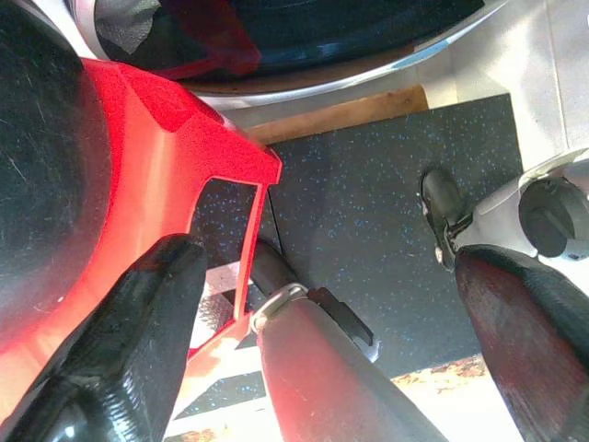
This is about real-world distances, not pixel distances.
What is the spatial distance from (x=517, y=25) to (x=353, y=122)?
321 millimetres

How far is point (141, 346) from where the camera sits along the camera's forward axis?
0.060 metres

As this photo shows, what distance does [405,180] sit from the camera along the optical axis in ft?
2.211

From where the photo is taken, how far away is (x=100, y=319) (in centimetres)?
6.3

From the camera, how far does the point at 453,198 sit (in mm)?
648

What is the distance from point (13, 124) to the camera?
11.7 centimetres

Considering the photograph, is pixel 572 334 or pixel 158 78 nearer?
pixel 572 334

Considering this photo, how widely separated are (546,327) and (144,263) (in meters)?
0.077

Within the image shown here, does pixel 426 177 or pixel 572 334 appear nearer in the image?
pixel 572 334

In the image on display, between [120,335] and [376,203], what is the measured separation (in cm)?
64.1

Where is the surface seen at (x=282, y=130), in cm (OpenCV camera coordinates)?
(-2.9, -17.1, 71.3)

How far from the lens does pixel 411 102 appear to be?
0.725m

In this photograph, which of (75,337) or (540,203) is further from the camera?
(540,203)

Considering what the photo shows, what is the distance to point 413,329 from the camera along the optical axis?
70.8 centimetres

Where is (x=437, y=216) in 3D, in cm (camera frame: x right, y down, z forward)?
(24.8, -0.5, 65.9)

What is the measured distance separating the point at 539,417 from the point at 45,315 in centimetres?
19.5

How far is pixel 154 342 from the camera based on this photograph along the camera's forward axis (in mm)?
64
